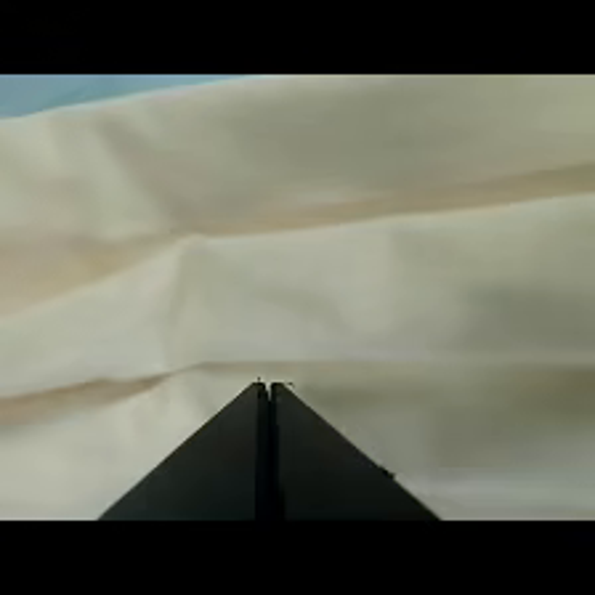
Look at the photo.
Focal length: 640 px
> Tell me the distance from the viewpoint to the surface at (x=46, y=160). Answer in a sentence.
The surface at (x=46, y=160) is at a depth of 22.0 centimetres.
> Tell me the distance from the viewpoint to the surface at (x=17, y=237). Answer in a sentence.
The distance between the lens and the surface at (x=17, y=237) is 22.0 centimetres.
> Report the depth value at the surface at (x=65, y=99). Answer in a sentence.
From where the picture was taken, the surface at (x=65, y=99) is about 22.2 centimetres away.
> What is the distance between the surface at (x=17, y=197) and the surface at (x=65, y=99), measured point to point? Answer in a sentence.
The distance from the surface at (x=17, y=197) to the surface at (x=65, y=99) is 3.8 centimetres.
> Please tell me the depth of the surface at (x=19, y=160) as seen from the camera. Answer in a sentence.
The estimated depth of the surface at (x=19, y=160) from the camera is 21.7 centimetres.
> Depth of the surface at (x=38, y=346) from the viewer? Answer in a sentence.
Measured from the camera, the surface at (x=38, y=346) is 22.5 centimetres away.
